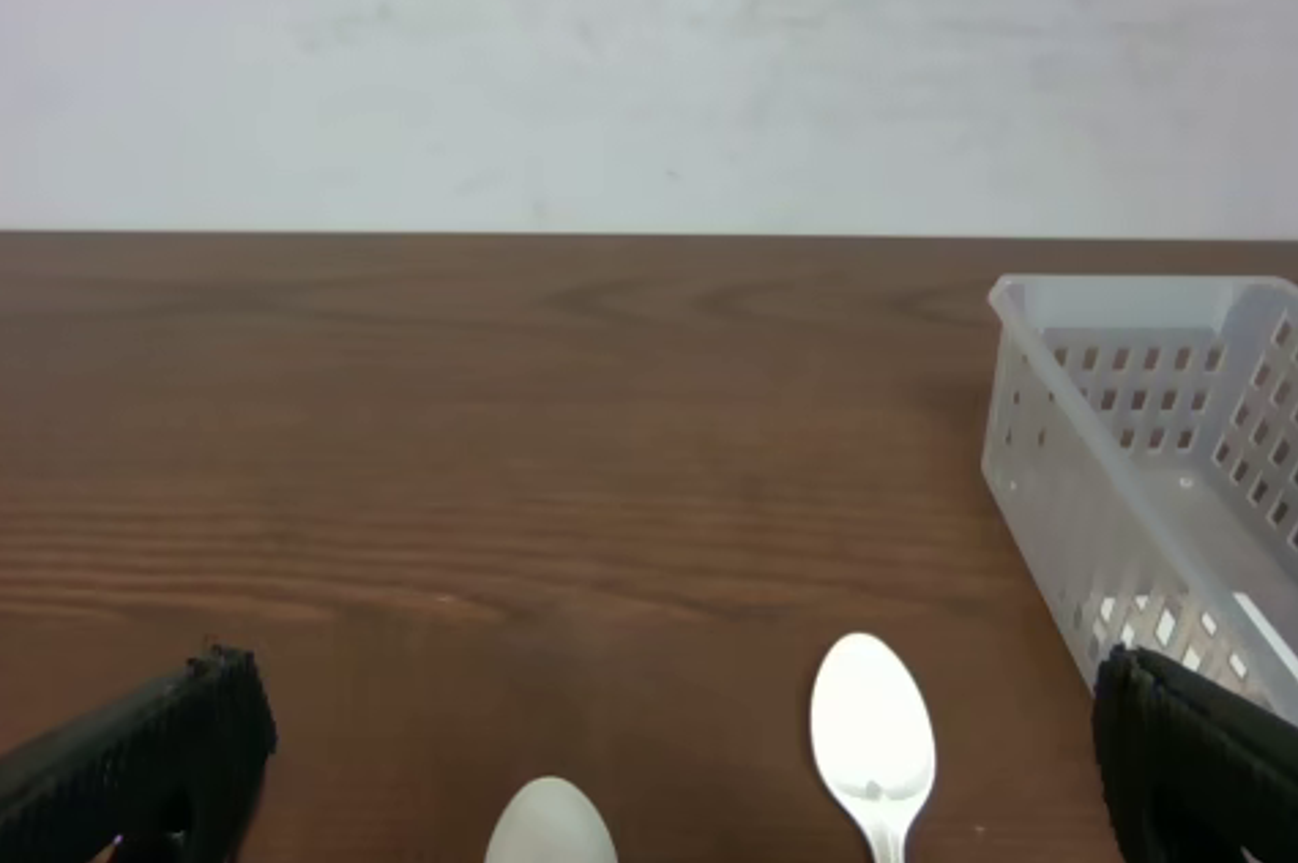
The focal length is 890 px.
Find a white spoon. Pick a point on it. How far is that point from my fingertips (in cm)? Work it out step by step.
Where the fingertips would meet: pixel (661, 698), depth ~ 9.5 cm
White spoon: pixel (873, 746), depth ~ 26.8 cm
Ahead = object depth - fingertip depth = 26.8 - 9.5 = 17.3 cm
Right of the fingertips ~ 6.2 cm
Down from the fingertips ~ 7.6 cm
Straight-line distance = sqrt(ahead**2 + right**2 + down**2) = sqrt(17.3**2 + 6.2**2 + 7.6**2) = 19.9 cm
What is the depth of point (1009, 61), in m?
0.549
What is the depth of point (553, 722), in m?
0.286
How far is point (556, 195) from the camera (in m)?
0.598
